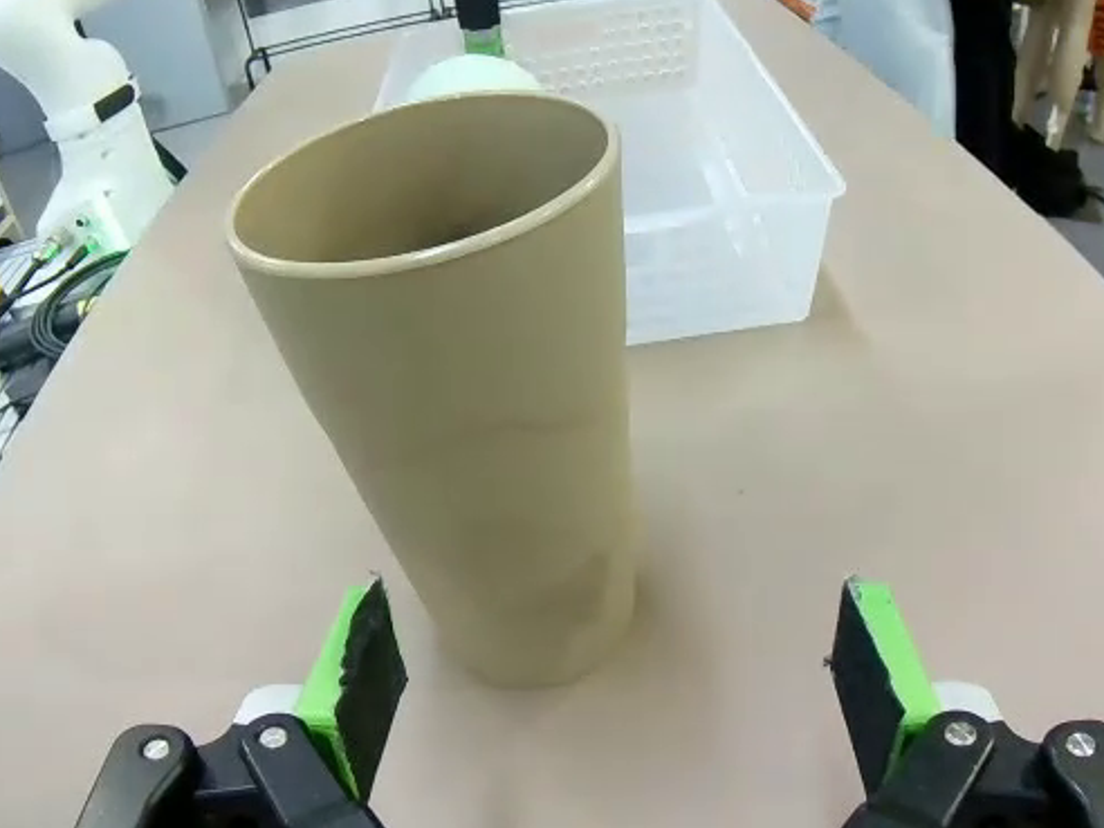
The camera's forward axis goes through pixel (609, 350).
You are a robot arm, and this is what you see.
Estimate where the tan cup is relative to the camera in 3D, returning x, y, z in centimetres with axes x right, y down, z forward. (-3.1, -1.8, 13.5)
